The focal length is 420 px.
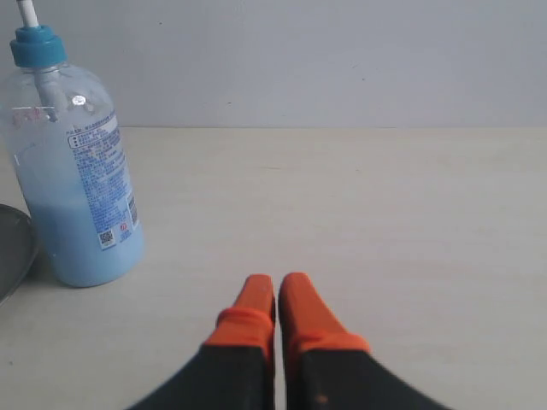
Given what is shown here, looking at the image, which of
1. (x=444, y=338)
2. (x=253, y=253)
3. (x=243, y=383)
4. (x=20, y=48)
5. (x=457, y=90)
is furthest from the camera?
(x=457, y=90)

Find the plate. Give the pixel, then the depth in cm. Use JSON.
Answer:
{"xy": [13, 252], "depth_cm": 38.6}

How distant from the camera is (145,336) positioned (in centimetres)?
32.4

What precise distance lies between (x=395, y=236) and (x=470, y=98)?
295mm

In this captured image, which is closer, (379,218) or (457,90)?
(379,218)

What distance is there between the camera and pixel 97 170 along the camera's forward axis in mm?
304

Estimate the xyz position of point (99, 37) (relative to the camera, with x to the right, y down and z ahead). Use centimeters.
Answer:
(-23.9, -20.9, 58.8)

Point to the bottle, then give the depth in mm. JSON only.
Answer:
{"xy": [77, 188], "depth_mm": 302}

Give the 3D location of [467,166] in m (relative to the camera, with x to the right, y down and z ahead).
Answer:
(0.246, -0.027, 0.536)

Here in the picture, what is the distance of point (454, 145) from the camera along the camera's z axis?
584 mm

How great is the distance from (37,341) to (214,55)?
0.42m

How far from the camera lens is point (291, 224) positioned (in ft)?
1.45

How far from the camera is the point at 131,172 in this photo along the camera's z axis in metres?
0.53

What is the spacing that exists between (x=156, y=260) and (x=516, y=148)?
1.611ft

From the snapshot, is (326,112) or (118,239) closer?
(118,239)

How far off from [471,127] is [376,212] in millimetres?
274

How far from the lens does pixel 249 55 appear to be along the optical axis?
0.59 metres

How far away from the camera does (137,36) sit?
58.2 cm

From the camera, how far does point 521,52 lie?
557 mm
